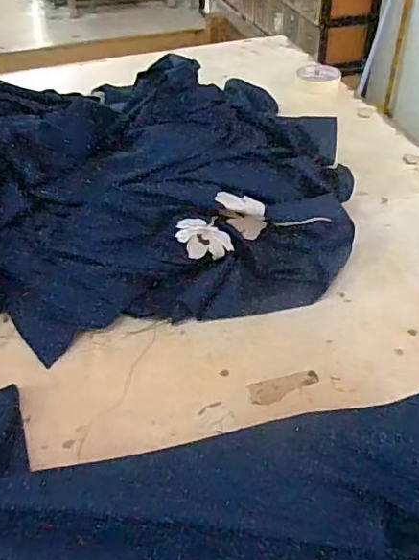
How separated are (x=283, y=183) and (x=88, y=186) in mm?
230

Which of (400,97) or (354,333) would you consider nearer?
(354,333)

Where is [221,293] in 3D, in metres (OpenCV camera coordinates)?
(0.013, 0.014, 0.585)

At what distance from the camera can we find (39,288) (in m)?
0.567

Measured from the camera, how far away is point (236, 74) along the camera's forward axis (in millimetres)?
1018

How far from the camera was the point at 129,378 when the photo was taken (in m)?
0.514

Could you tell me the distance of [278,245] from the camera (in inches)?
23.11

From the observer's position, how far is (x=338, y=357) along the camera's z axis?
52.2 cm

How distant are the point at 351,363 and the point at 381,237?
0.654 ft

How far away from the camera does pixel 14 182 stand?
619 mm

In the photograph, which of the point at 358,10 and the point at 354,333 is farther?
the point at 358,10

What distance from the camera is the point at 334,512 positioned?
40.4 cm

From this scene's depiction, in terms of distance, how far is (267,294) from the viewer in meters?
0.587

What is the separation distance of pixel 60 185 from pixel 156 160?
0.117m

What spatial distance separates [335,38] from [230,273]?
1982mm

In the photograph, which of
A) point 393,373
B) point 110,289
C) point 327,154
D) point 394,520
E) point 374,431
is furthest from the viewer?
point 327,154

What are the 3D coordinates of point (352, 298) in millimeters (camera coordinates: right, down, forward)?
(155, 20, 585)

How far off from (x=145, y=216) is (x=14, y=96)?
35.7 centimetres

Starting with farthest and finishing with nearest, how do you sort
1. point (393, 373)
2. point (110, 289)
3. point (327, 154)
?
point (327, 154) → point (110, 289) → point (393, 373)

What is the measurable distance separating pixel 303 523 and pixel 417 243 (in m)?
0.366

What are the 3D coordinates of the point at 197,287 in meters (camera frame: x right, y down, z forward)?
(-0.014, 0.007, 0.580)

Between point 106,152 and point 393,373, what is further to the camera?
point 106,152

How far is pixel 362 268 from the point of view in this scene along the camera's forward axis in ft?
2.004
